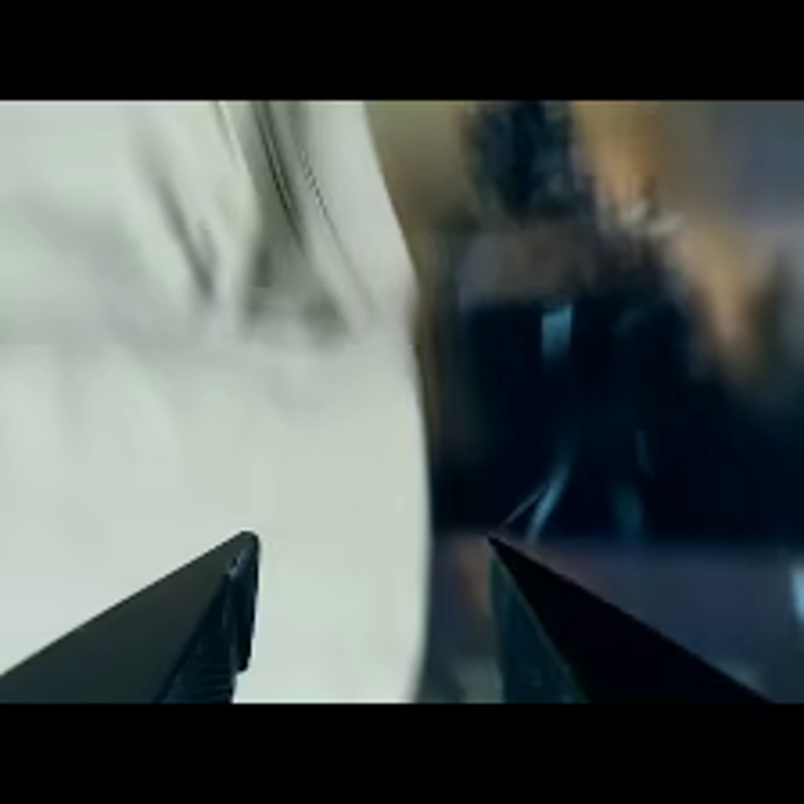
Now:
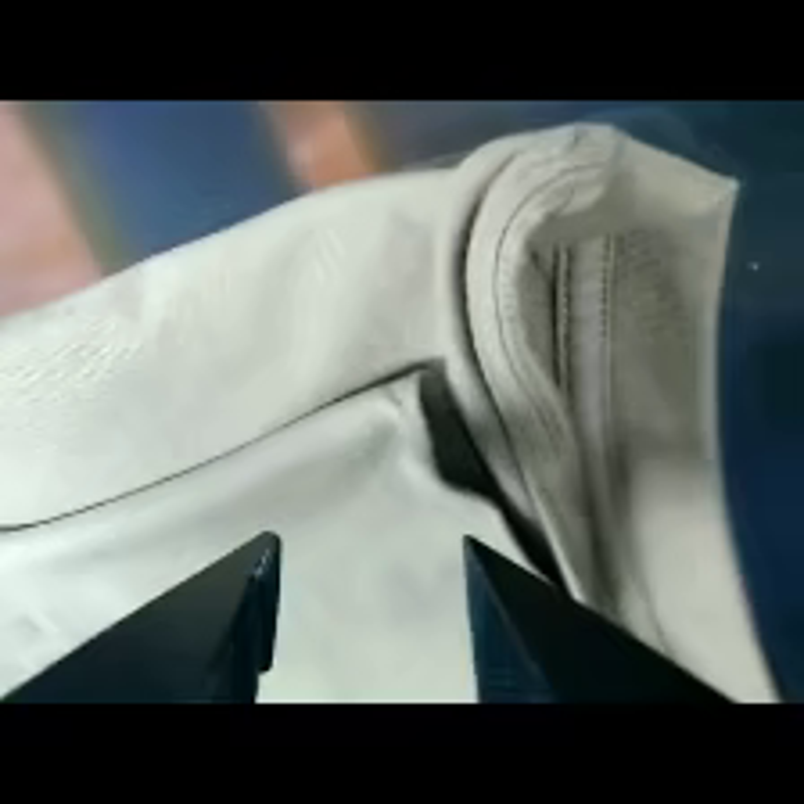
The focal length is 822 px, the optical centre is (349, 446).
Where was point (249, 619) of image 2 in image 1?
on the gripper
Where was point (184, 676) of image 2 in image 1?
on the gripper
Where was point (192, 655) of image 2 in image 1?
on the gripper
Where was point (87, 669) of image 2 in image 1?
on the gripper
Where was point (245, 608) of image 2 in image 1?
on the gripper
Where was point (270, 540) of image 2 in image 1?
on the gripper
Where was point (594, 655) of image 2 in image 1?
on the gripper
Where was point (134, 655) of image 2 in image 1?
on the gripper
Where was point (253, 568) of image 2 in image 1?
on the gripper
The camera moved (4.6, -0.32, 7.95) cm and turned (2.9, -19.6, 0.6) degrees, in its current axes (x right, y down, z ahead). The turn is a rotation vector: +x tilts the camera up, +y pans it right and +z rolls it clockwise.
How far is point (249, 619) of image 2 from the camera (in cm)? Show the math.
In image 1: it moves with the camera, so can't triangulate
Estimated depth ~ 14.1 cm
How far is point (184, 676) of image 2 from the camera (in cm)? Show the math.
In image 1: it moves with the camera, so can't triangulate
Estimated depth ~ 11.2 cm
